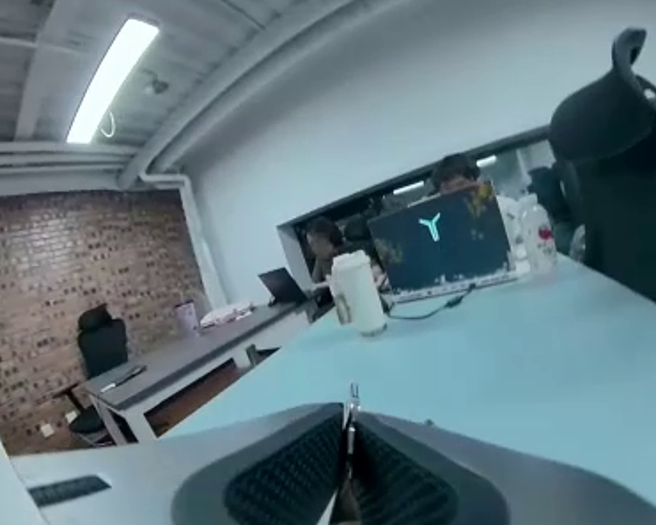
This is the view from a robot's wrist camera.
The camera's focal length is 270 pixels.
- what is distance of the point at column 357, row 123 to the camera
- 1.96 m.
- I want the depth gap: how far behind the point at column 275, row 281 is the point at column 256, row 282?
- 1.27 m.
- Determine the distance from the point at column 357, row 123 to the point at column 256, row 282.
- 1.78 m.
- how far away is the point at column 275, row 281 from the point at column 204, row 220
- 1.90 m.
